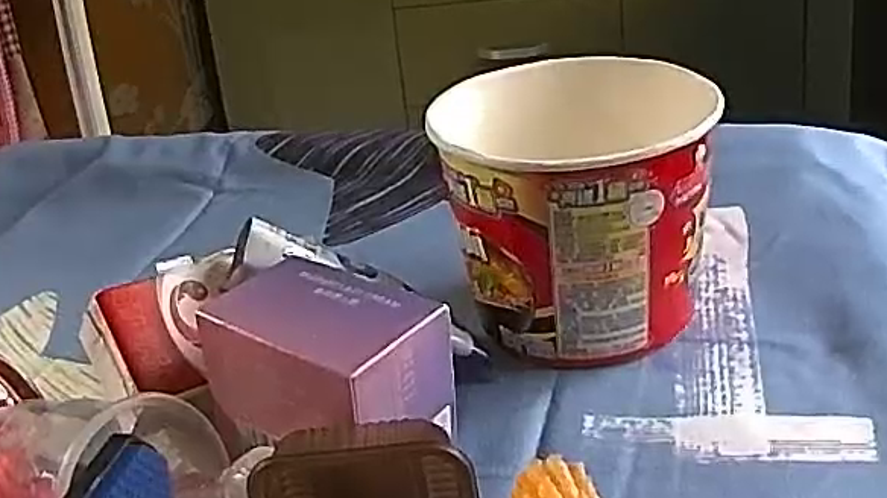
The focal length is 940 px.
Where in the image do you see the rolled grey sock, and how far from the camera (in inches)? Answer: not found
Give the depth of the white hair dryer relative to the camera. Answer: white hair dryer not found
Find a purple box and give the pixel. Answer: column 330, row 353
